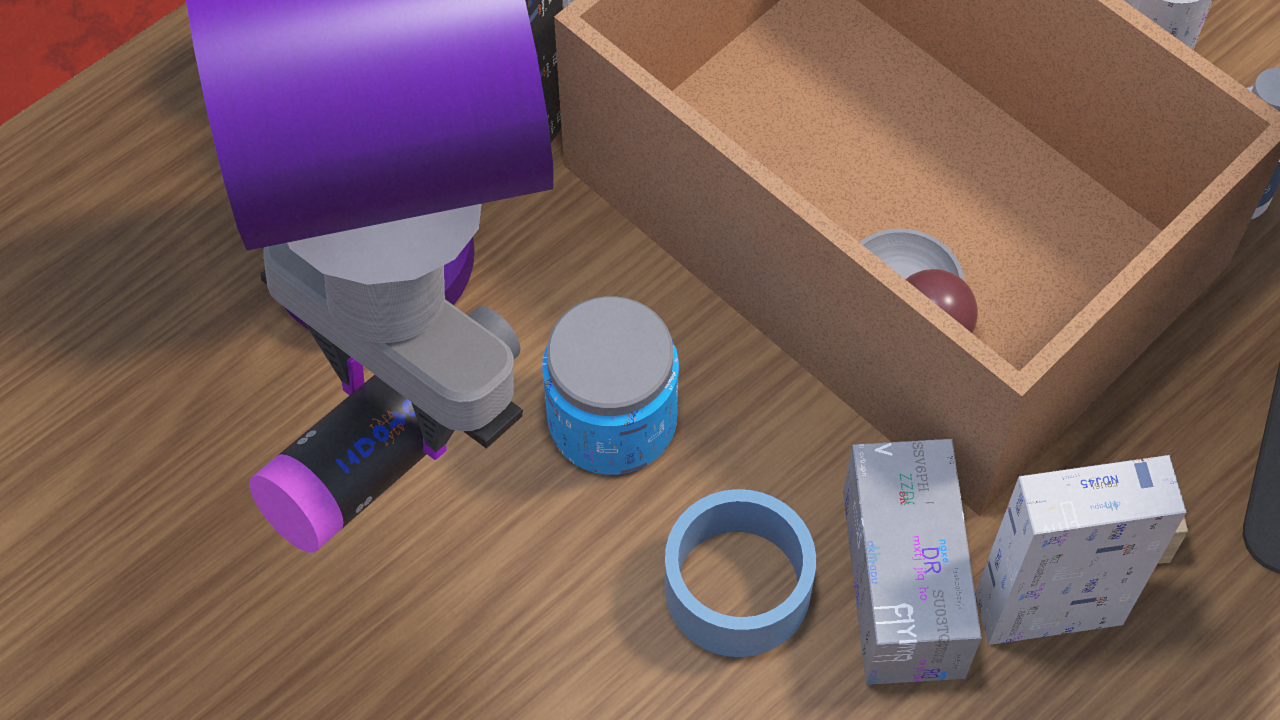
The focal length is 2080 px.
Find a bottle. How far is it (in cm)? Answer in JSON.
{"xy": [348, 457], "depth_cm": 90.7}
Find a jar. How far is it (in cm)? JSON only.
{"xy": [611, 385], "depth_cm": 126.5}
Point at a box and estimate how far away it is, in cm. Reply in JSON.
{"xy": [1078, 548], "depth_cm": 116.3}
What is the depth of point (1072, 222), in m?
1.428
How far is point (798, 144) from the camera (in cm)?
145.9
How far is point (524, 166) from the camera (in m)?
0.751
